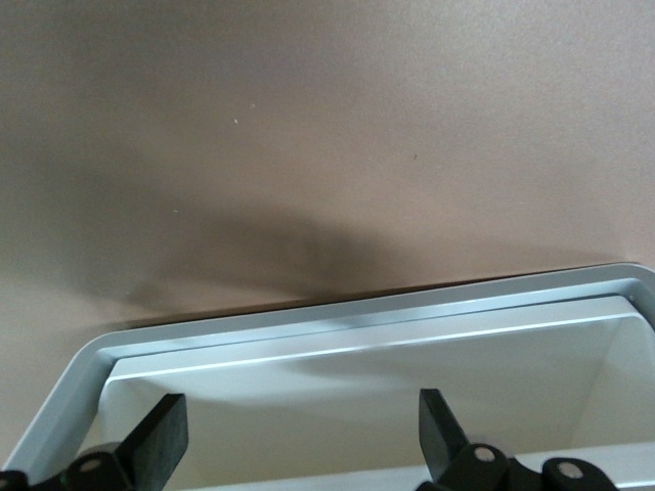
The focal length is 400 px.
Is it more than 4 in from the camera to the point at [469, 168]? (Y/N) Y
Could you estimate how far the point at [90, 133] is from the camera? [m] 0.147
